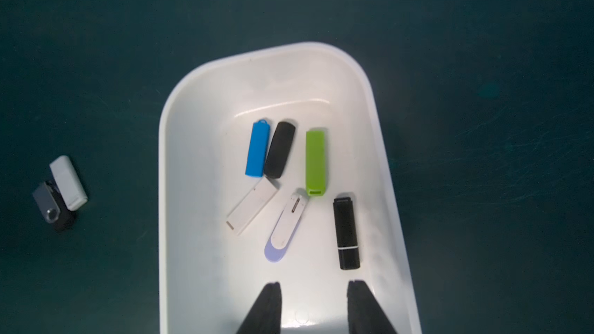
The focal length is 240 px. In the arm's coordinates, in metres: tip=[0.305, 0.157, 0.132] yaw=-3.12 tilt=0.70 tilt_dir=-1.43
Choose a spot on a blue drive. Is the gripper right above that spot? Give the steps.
Blue drive: pixel (261, 128)
Going straight down, the gripper lands at: (323, 260)
Offset right in the image ≈ -0.061 m
Offset up in the image ≈ 0.119 m
Image right, in the arm's axes = (cos(yaw), sin(yaw)) = (cos(-3.12), sin(-3.12)) = (-1.000, -0.022)
Image up, in the arm's axes = (-sin(yaw), cos(yaw)) = (0.022, -1.000)
Move = offset right · image right + offset up · image up = -0.061 · (-1.000, -0.022) + 0.119 · (0.022, -1.000) = (0.064, -0.118) m
Goal = tip + move = (0.305, 0.157) + (0.064, -0.118) = (0.369, 0.039) m
Distance to move = √(0.064² + (-0.118)²) = 0.134 m
Lined up (within 0.02 m)? 0.134 ≥ 0.02, so no
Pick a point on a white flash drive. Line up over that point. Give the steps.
White flash drive: pixel (261, 193)
Going straight down, the gripper lands at: (323, 260)
Offset right in the image ≈ -0.060 m
Offset up in the image ≈ 0.058 m
Image right, in the arm's axes = (cos(yaw), sin(yaw)) = (cos(-3.12), sin(-3.12)) = (-1.000, -0.022)
Image up, in the arm's axes = (-sin(yaw), cos(yaw)) = (0.022, -1.000)
Move = offset right · image right + offset up · image up = -0.060 · (-1.000, -0.022) + 0.058 · (0.022, -1.000) = (0.061, -0.057) m
Goal = tip + move = (0.305, 0.157) + (0.061, -0.057) = (0.366, 0.100) m
Distance to move = √(0.061² + (-0.057)²) = 0.083 m
Lined up to begin with (within 0.02 m)? 0.083 ≥ 0.02, so no
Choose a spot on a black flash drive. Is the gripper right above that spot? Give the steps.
Black flash drive: pixel (282, 138)
Going straight down, the gripper lands at: (323, 260)
Offset right in the image ≈ -0.040 m
Offset up in the image ≈ 0.109 m
Image right, in the arm's axes = (cos(yaw), sin(yaw)) = (cos(-3.12), sin(-3.12)) = (-1.000, -0.022)
Image up, in the arm's axes = (-sin(yaw), cos(yaw)) = (0.022, -1.000)
Move = offset right · image right + offset up · image up = -0.040 · (-1.000, -0.022) + 0.109 · (0.022, -1.000) = (0.042, -0.108) m
Goal = tip + move = (0.305, 0.157) + (0.042, -0.108) = (0.347, 0.049) m
Distance to move = √(0.042² + (-0.108)²) = 0.116 m
Lined up (within 0.02 m)? 0.116 ≥ 0.02, so no
